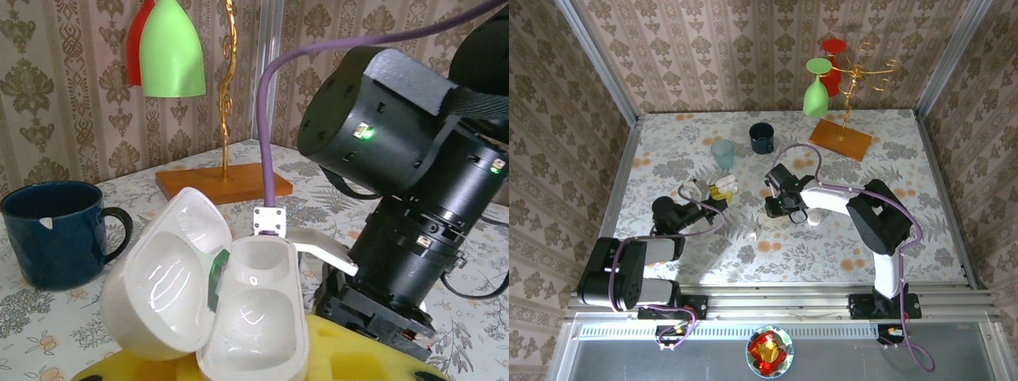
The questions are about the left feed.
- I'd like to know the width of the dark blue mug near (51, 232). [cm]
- 10.7 cm wide.
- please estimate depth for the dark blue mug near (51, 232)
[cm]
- It's roughly 30.6 cm from the lens.
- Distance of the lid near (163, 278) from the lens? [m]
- Around 0.064 m.
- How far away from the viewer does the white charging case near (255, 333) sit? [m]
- 0.066 m.
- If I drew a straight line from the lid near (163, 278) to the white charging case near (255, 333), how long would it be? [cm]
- It comes to 2.1 cm.
